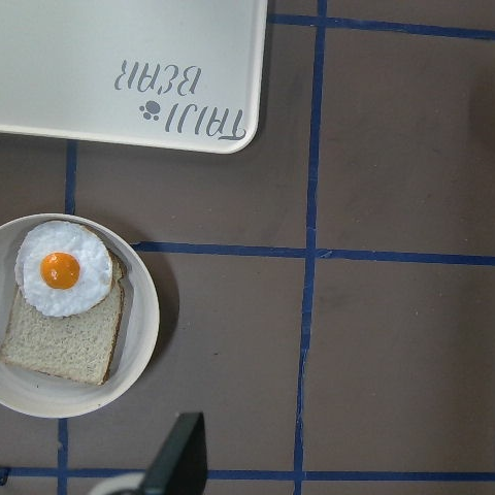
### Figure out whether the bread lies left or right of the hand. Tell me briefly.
I'm going with left.

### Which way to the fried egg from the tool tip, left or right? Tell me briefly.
Left.

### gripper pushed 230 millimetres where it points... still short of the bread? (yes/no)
yes

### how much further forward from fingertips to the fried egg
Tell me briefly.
295 millimetres more.

